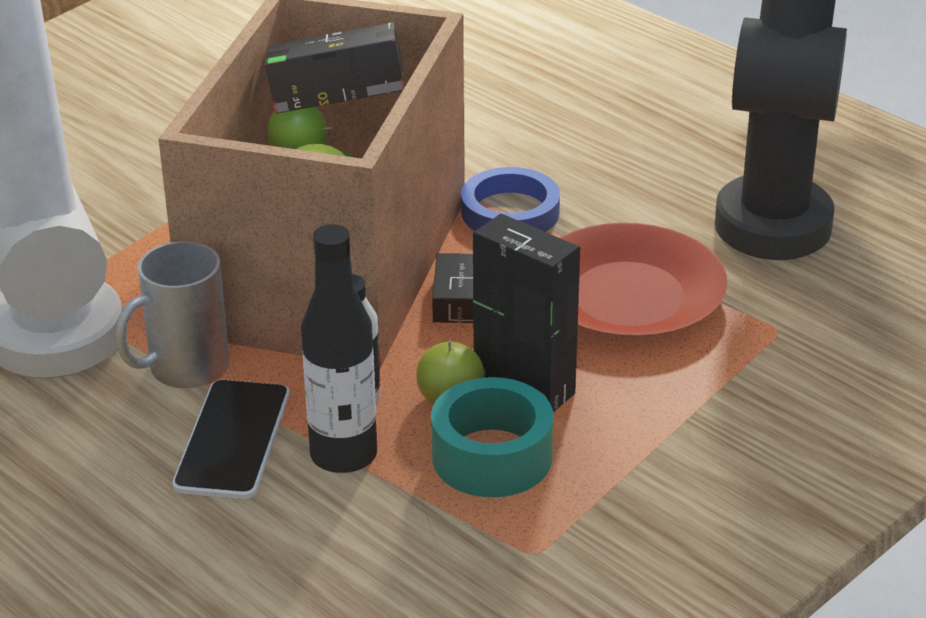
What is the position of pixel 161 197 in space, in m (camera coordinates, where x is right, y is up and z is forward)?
(-0.320, 0.119, 2.054)

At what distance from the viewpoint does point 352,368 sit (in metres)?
1.63

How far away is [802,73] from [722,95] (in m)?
0.38

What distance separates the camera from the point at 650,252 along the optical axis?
6.385ft

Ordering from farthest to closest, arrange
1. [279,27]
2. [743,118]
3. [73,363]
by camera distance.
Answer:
[743,118] → [279,27] → [73,363]

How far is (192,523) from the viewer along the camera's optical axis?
64.61 inches

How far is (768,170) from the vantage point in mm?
1918

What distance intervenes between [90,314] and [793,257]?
69.6 cm

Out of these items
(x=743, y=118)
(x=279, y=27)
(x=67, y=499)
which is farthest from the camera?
(x=743, y=118)

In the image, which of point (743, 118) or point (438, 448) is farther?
point (743, 118)

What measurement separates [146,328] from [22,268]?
12.5cm

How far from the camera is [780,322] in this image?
1.87 m

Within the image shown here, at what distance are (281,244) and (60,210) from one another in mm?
200

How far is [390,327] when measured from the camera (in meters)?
1.82

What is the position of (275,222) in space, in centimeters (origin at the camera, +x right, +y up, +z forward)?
(-16.9, 7.8, 174.5)

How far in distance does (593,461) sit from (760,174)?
0.39 m

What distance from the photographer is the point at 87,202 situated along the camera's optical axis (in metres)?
2.05

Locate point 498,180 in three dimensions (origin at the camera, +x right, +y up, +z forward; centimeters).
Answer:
(3.7, 13.6, 204.4)

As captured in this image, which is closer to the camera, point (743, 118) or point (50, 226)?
point (50, 226)

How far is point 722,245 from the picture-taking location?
1.97m

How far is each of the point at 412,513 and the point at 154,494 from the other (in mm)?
225

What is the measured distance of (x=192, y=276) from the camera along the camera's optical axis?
1802 millimetres
